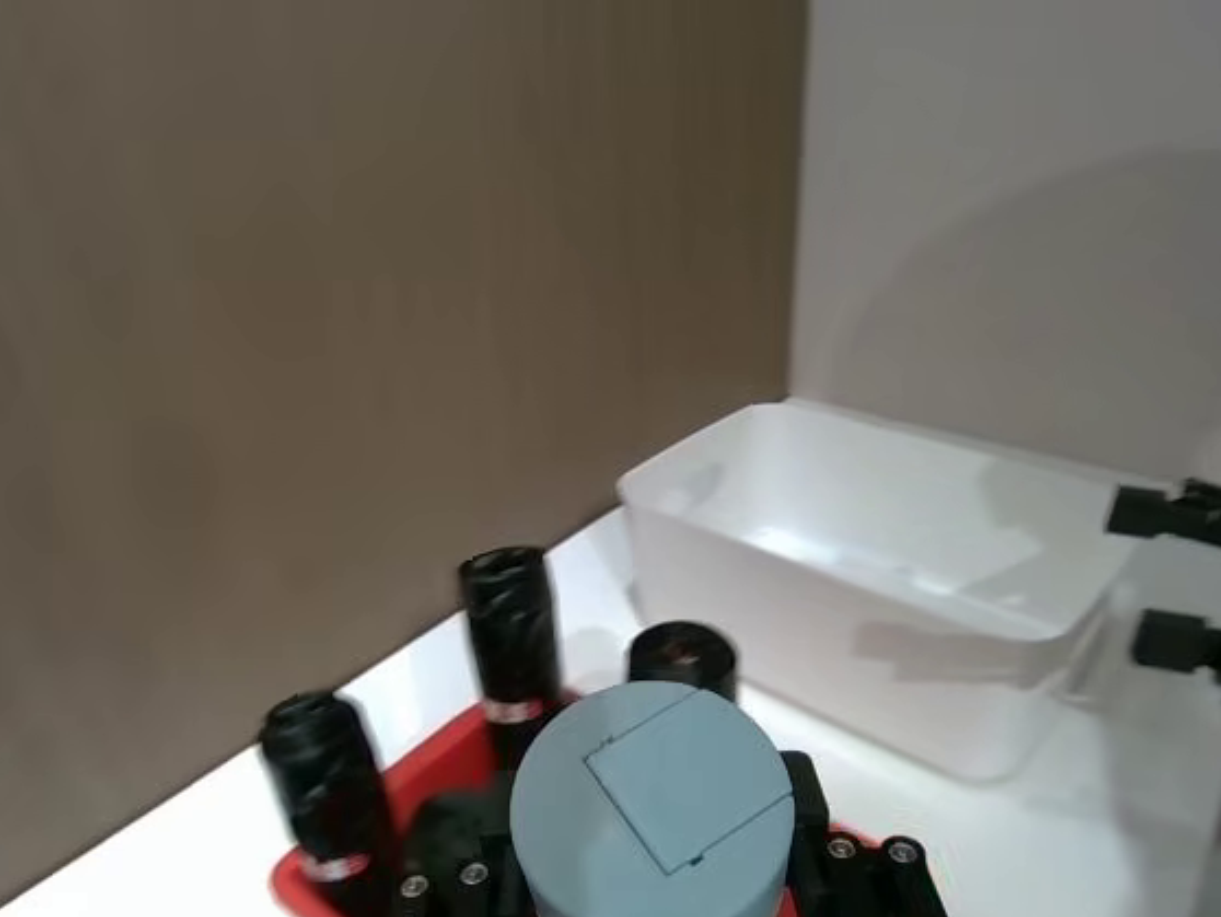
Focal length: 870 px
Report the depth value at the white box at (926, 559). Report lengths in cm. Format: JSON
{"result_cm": 66.6}
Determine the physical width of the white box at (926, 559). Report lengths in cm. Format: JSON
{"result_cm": 30.3}
